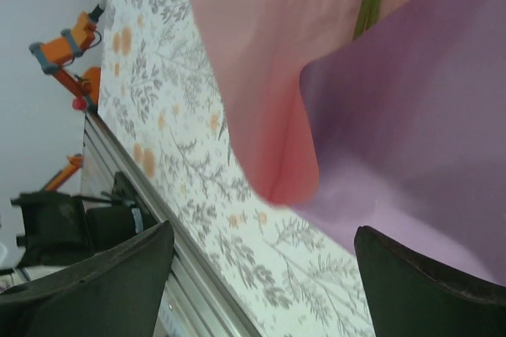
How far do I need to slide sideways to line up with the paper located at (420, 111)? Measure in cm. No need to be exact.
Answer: right: 8 centimetres
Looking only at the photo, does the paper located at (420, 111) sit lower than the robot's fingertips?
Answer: no
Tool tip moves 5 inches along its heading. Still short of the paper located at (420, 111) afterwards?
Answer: no
